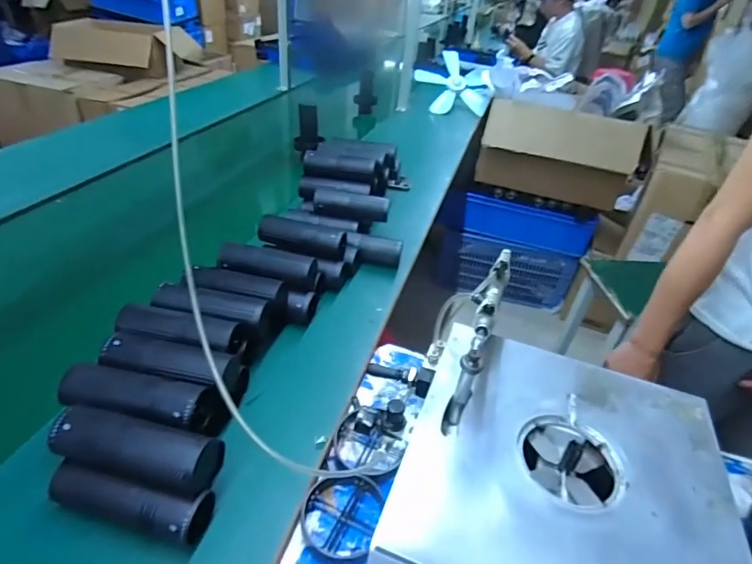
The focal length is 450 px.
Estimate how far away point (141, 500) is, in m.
0.449
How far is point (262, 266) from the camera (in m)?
0.742
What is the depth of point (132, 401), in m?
0.498
